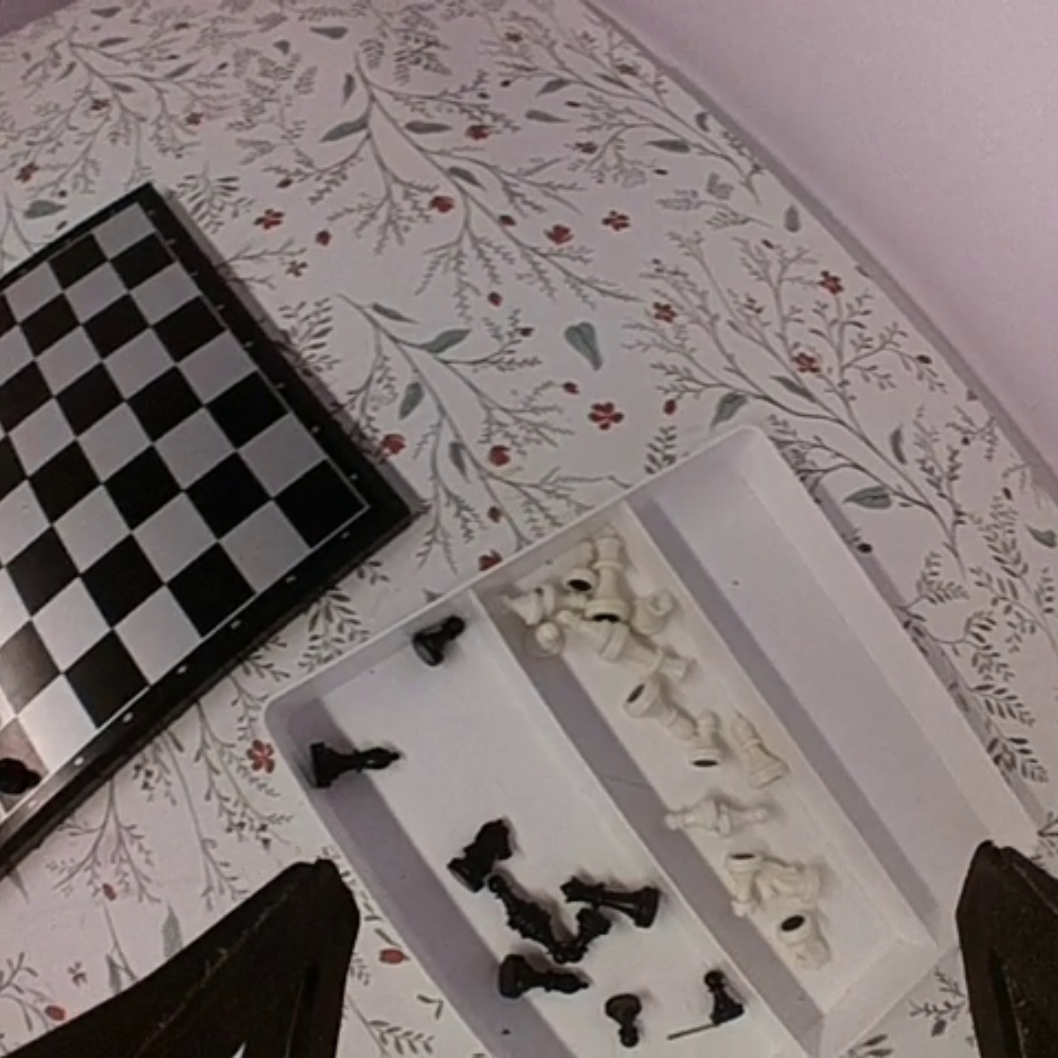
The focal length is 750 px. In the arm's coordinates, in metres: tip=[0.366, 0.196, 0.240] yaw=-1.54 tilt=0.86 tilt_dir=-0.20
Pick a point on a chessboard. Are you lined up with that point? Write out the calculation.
Chessboard: at (150, 494)
Going straight down, the gripper lands at: (513, 848)
Offset right in the picture ≈ -0.178 m
Offset up in the picture ≈ 0.142 m
Picture right, in the arm's axes = (cos(yaw), sin(yaw)) = (cos(-1.54), sin(-1.54)) = (0.031, -1.000)
Picture up, in the arm's axes = (-sin(yaw), cos(yaw)) = (1.000, 0.031)
Move = offset right * picture right + offset up * picture up = -0.178 * (0.031, -1.000) + 0.142 * (1.000, 0.031) = (0.136, 0.182) m
Target = tip + move = (0.366, 0.196) + (0.136, 0.182) = (0.502, 0.378) m
Length of the move = sqrt(0.136^2 + 0.182^2) = 0.227 m
Lined up (within 0.02 m)? 0.227 >= 0.02, so no
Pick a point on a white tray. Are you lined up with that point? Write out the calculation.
White tray: at (514, 737)
Going straight down, the gripper lands at: (513, 848)
Offset right in the picture ≈ -0.001 m
Offset up in the picture ≈ 0.048 m
Picture right, in the arm's axes = (cos(yaw), sin(yaw)) = (cos(-1.54), sin(-1.54)) = (0.031, -1.000)
Picture up, in the arm's axes = (-sin(yaw), cos(yaw)) = (1.000, 0.031)
Move = offset right * picture right + offset up * picture up = -0.001 * (0.031, -1.000) + 0.048 * (1.000, 0.031) = (0.048, 0.002) m
Target = tip + move = (0.366, 0.196) + (0.048, 0.002) = (0.414, 0.198) m
Length of the move = sqrt(0.048^2 + 0.002^2) = 0.048 m
Lined up (within 0.02 m)? 0.048 >= 0.02, so no
